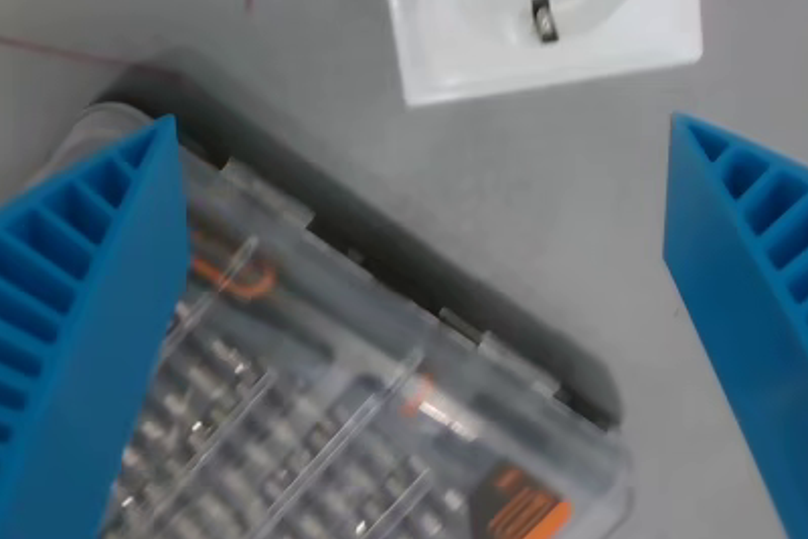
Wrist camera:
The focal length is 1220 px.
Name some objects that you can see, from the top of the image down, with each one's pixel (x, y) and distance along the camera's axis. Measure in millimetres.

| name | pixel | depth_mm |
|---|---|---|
| silver screwdriver bit | [235, 361] | 309 |
| silver screwdriver bit | [187, 361] | 308 |
| silver screwdriver bit | [254, 505] | 325 |

